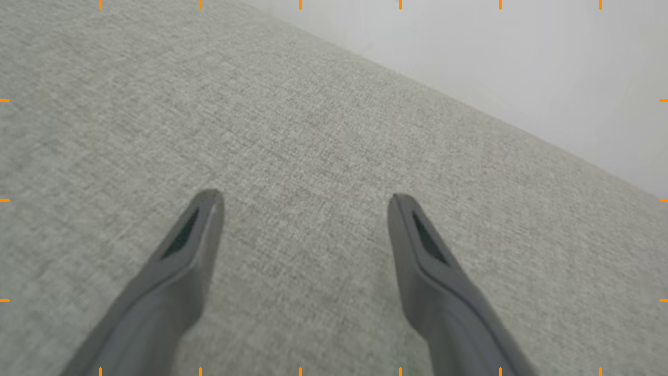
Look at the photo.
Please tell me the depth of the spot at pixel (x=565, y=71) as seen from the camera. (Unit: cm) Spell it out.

Twenty-four centimetres

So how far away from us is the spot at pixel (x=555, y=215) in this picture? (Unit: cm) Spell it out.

Fifteen centimetres

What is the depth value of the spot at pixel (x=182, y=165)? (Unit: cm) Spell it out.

Eleven centimetres

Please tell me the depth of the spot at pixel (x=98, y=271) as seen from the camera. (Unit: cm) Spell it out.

Eight centimetres

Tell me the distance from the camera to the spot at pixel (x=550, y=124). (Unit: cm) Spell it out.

Twenty-four centimetres

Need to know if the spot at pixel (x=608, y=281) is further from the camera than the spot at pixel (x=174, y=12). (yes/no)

No

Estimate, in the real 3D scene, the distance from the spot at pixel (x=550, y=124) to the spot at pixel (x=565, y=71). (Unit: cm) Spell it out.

Three centimetres

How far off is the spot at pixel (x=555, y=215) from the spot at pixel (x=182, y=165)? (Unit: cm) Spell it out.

Twelve centimetres

